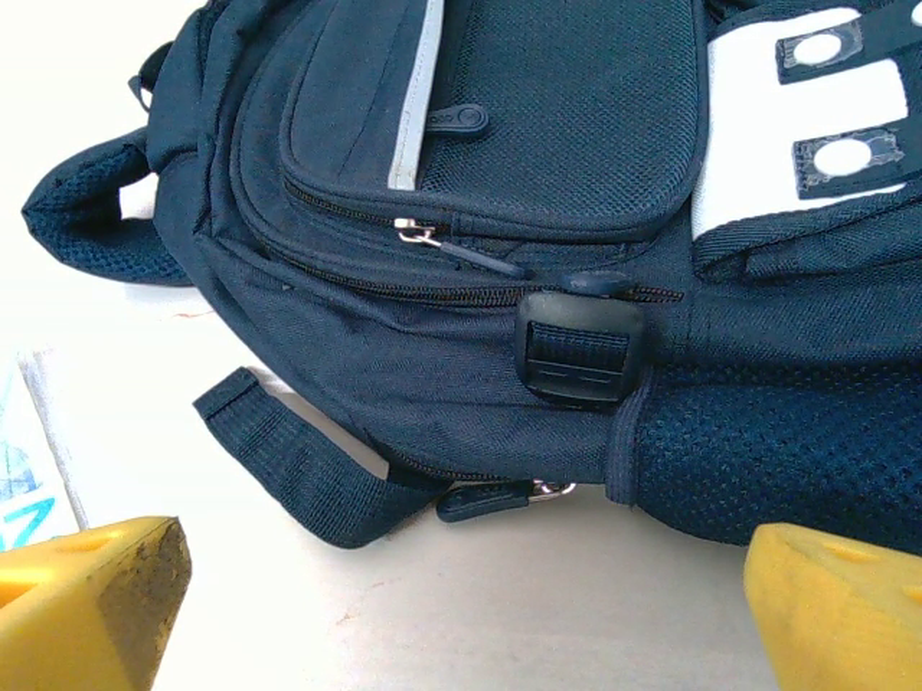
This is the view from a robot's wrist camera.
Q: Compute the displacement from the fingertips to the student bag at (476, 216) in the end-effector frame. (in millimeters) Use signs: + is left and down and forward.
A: -3, -28, 111
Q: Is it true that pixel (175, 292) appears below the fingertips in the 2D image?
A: no
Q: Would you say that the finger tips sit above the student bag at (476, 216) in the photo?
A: no
